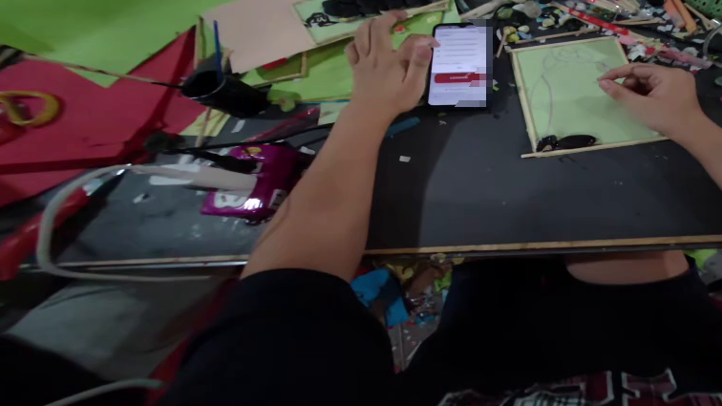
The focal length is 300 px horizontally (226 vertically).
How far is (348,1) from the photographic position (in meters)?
0.468

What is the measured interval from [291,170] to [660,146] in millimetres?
421

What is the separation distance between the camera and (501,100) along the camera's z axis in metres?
0.328

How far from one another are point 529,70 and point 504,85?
4.3cm

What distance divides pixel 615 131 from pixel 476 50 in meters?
0.219

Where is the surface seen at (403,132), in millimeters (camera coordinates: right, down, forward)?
(40, -109, 385)

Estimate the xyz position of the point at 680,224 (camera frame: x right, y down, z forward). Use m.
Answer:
(0.277, 0.041, 0.200)

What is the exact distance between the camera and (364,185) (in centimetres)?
34.8

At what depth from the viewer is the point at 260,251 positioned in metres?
0.339

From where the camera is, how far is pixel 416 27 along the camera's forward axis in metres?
0.407

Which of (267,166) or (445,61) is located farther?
(267,166)

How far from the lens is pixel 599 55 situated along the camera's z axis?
0.880 ft

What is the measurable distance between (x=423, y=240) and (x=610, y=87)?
0.284 m

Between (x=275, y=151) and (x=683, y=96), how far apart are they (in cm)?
44.3

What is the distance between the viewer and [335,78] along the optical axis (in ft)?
1.479

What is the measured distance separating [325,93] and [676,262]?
535mm

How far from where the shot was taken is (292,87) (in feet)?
1.578

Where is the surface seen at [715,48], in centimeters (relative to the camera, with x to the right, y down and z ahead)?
(38.6, -23.9, 18.8)

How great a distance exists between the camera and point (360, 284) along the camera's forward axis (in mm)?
1144

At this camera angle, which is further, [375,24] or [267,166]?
[267,166]
